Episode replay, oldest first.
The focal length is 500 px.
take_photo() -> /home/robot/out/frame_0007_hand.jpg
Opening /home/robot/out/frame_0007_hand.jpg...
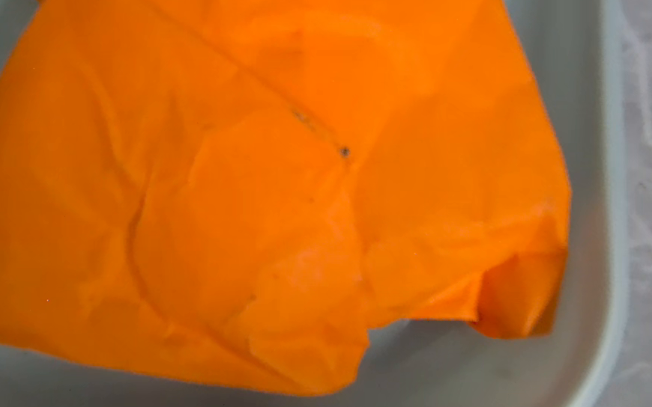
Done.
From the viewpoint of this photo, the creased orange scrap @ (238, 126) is 6.8 cm away.
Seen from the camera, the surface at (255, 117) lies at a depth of 6.8 cm.
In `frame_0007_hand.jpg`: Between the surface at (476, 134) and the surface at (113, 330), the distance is 6.2 cm.
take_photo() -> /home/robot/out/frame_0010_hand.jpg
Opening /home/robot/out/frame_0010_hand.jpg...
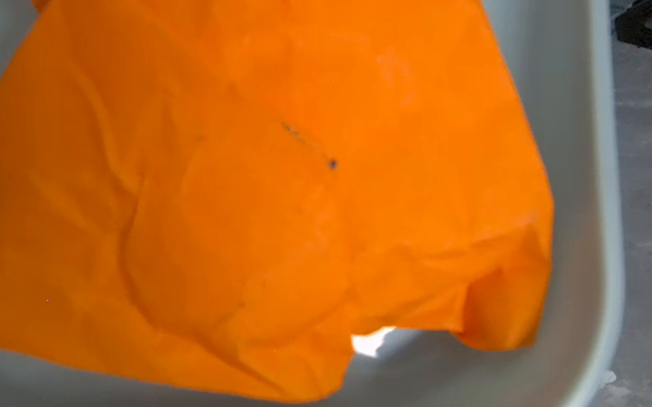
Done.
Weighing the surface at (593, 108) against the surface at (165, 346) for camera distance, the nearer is the surface at (165, 346).
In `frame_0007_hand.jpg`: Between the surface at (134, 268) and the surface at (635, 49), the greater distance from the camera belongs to the surface at (635, 49).
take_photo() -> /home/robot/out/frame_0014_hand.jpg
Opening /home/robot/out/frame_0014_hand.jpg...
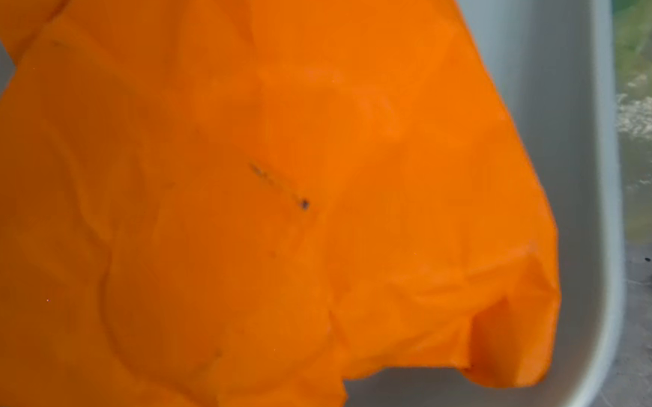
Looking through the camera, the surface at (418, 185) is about 7.4 cm away.
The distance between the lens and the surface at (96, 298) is 6.6 cm.
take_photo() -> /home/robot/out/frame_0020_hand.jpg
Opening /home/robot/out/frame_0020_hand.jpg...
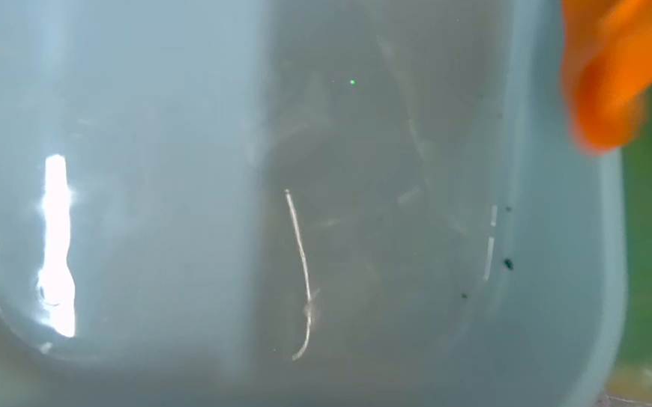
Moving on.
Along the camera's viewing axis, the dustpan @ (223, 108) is 9.6 cm out.
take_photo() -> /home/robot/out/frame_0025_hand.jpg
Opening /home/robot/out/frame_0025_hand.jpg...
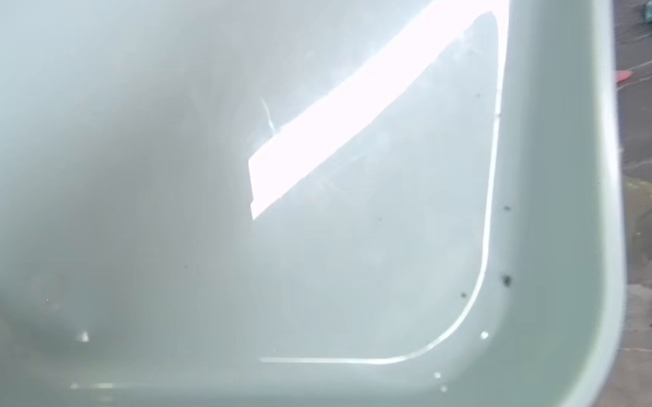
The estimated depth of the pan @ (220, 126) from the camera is 9.5 cm.
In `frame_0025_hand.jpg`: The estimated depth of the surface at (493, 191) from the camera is 10.5 cm.
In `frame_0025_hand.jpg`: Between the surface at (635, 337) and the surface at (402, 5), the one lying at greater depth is the surface at (635, 337).
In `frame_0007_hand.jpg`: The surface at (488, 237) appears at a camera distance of 8.4 cm.
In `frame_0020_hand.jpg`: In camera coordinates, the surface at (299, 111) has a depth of 10.0 cm.
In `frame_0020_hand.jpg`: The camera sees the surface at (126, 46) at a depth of 9.1 cm.
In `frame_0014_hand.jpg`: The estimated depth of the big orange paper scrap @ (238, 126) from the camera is 6.5 cm.
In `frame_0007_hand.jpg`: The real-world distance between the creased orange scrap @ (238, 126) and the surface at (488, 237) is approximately 4.3 cm.
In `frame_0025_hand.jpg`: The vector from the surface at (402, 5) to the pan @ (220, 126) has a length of 4.2 cm.
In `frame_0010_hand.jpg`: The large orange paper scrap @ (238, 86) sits 6.8 cm from the camera.
